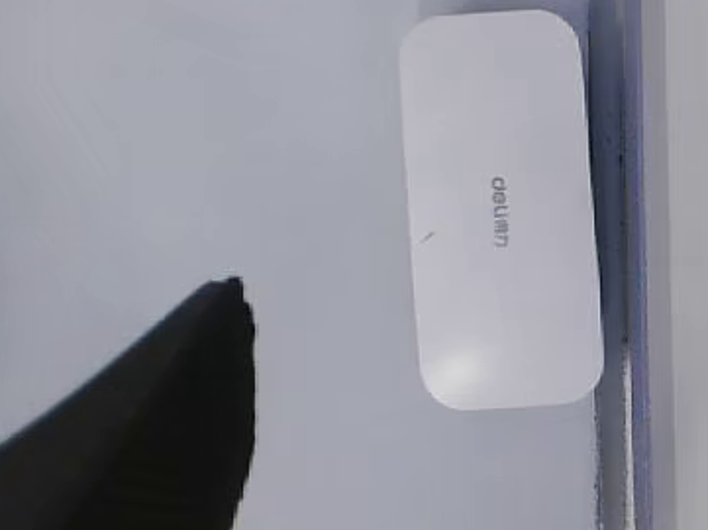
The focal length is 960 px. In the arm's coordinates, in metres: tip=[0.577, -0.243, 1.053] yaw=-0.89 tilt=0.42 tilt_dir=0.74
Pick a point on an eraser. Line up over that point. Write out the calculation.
Eraser: pixel (501, 211)
Spot straight below the gripper: (495, 207)
Error right in the image ≈ 0.002 m
Error up in the image ≈ -0.001 m
Image right, in the arm's axes = (cos(yaw), sin(yaw)) = (cos(-0.89), sin(-0.89)) = (0.629, -0.777)
Image up, in the arm's axes = (-sin(yaw), cos(yaw)) = (0.777, 0.629)
Move = error right * image right + error up * image up = 0.002 * (0.629, -0.777) + (-0.001) * (0.777, 0.629) = (0.000, -0.002) m
Target = tip + move = (0.577, -0.243) + (0.000, -0.002) = (0.577, -0.245) m
Distance to move = sqrt(0.000^2 + (-0.002)^2) = 0.002 m
Lined up before the move (within 0.02 m)? 0.002 < 0.02, so yes
